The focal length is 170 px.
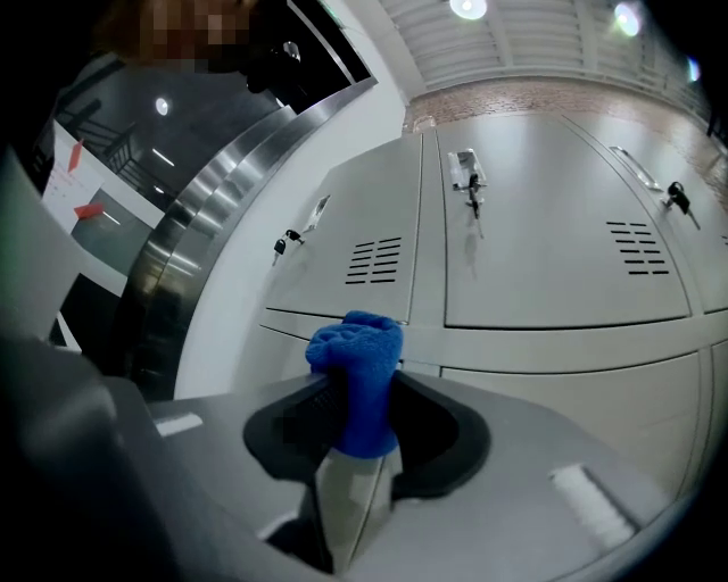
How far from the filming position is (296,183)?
422 millimetres

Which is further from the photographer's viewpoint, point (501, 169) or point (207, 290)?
point (207, 290)

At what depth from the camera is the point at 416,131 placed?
1.039ft

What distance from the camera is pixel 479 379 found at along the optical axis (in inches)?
3.87

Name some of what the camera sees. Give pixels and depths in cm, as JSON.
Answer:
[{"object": "cloth", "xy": [360, 370], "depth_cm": 9.4}]

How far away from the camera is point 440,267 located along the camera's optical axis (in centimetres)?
15.2

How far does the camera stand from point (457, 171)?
0.635 feet

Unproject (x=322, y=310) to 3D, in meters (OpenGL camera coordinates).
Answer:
(-0.053, -0.028, -0.206)

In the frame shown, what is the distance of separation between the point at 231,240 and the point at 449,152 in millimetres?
439

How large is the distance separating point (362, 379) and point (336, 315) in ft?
0.346

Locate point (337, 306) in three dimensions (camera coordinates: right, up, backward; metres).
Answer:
(-0.033, -0.021, -0.197)

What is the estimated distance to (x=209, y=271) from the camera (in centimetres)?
24.0

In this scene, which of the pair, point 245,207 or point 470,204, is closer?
point 470,204

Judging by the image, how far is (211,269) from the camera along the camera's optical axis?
241 mm

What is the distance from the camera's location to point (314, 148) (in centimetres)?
46.1

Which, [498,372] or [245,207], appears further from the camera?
[245,207]

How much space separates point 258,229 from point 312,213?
130 millimetres

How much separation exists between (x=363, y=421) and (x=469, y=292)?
0.404ft
